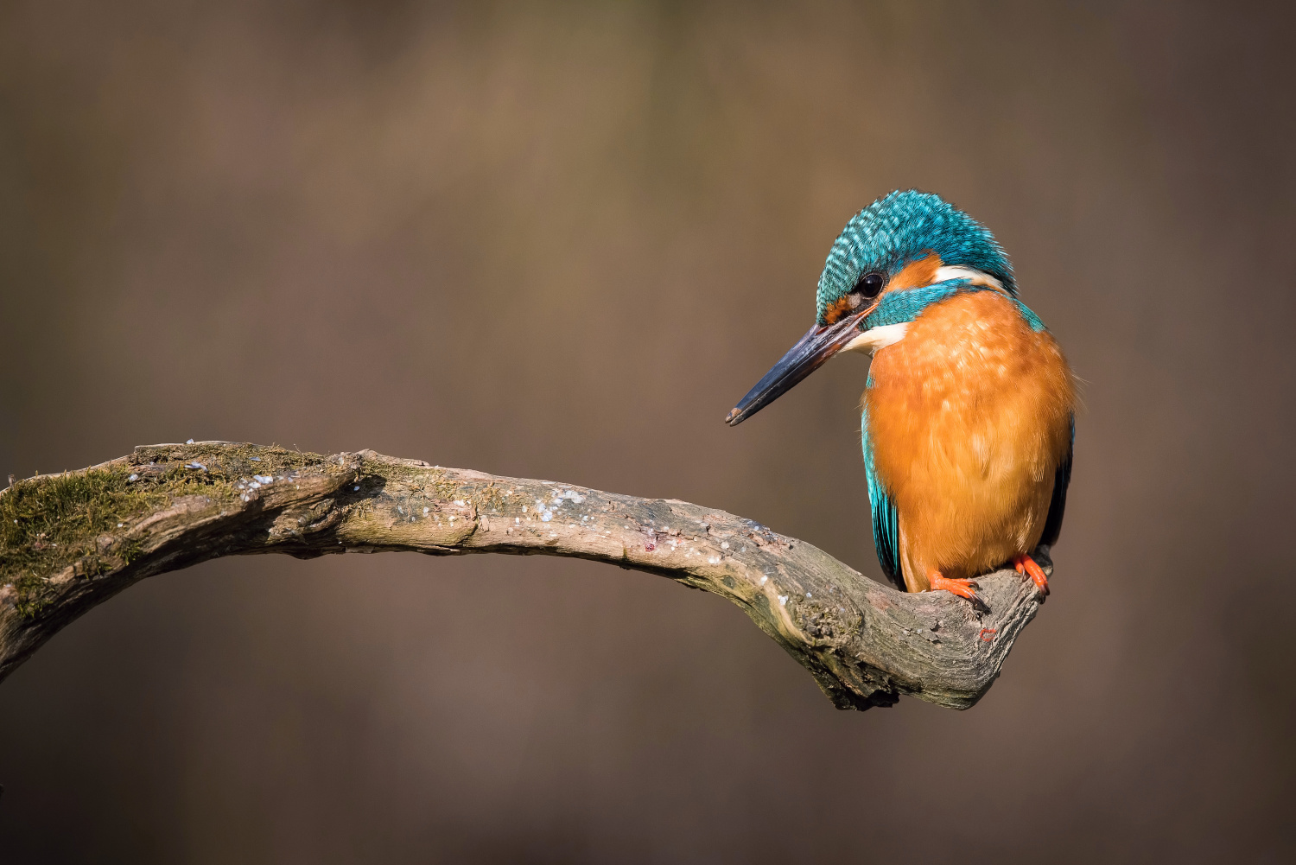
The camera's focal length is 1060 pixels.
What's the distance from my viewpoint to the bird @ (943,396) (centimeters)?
It's 28.3 centimeters away.
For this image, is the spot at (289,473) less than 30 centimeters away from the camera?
Yes
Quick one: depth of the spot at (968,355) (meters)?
About 0.281 meters.
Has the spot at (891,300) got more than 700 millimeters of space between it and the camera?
No
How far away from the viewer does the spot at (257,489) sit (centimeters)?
It's roughly 21.1 centimeters from the lens.
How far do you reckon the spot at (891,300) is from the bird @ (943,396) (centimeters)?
Roughly 3.1 centimeters in a straight line.
